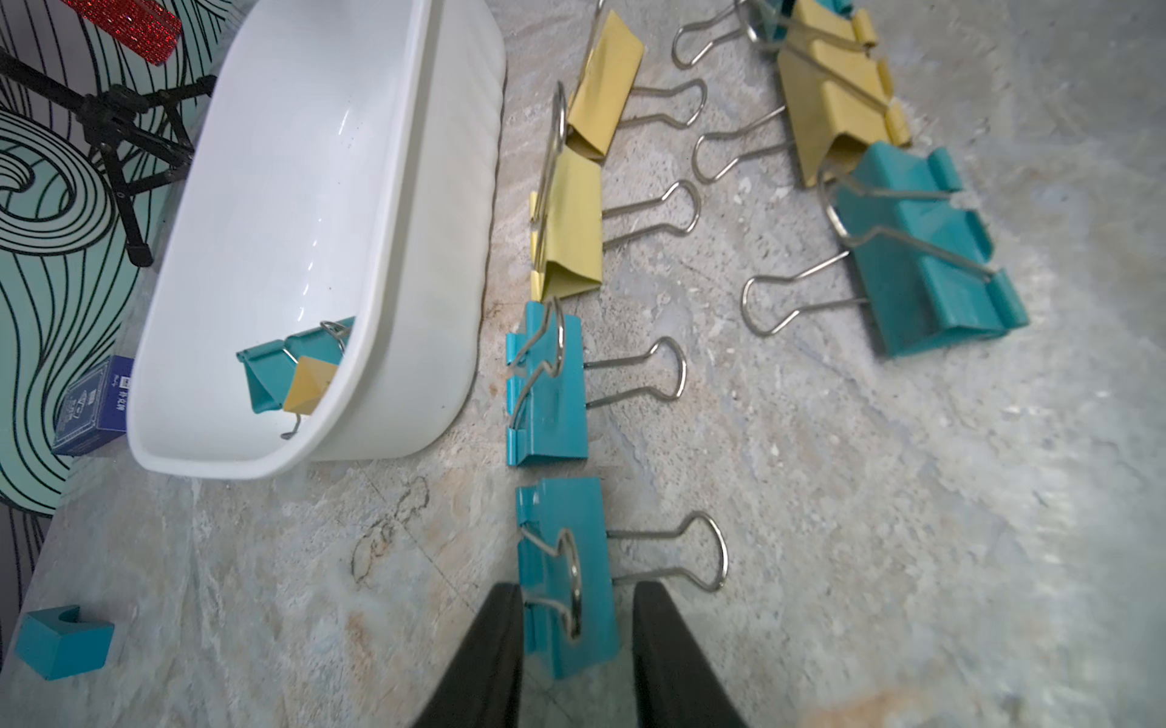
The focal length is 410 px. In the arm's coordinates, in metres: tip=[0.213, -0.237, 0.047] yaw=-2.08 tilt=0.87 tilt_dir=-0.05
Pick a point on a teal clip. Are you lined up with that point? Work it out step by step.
Teal clip: pixel (561, 522)
Going straight down, the gripper lands at: (619, 583)
Error right in the picture ~ -0.015 m
Error up in the picture ~ 0.015 m
Picture right, in the arm's axes = (cos(yaw), sin(yaw)) = (cos(-2.08), sin(-2.08)) = (-0.487, -0.873)
Picture up, in the arm's axes = (-sin(yaw), cos(yaw)) = (0.873, -0.487)
Move = error right * picture right + error up * picture up = -0.015 * (-0.487, -0.873) + 0.015 * (0.873, -0.487) = (0.020, 0.006) m
Target = tip + move = (0.213, -0.237) + (0.020, 0.006) = (0.233, -0.231) m
Length of the move = sqrt(0.020**2 + 0.006**2) = 0.021 m
Lined up (within 0.02 m)? 0.021 >= 0.02, so no
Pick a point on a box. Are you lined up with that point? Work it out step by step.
Box: pixel (435, 253)
Going straight down, the gripper lands at: (619, 583)
Error right in the picture ~ -0.058 m
Error up in the picture ~ 0.103 m
Picture right, in the arm's axes = (cos(yaw), sin(yaw)) = (cos(-2.08), sin(-2.08)) = (-0.487, -0.873)
Picture up, in the arm's axes = (-sin(yaw), cos(yaw)) = (0.873, -0.487)
Move = error right * picture right + error up * picture up = -0.058 * (-0.487, -0.873) + 0.103 * (0.873, -0.487) = (0.118, 0.000) m
Target = tip + move = (0.213, -0.237) + (0.118, 0.000) = (0.331, -0.237) m
Length of the move = sqrt(0.118**2 + 0.000**2) = 0.118 m
Lined up (within 0.02 m)? 0.118 >= 0.02, so no
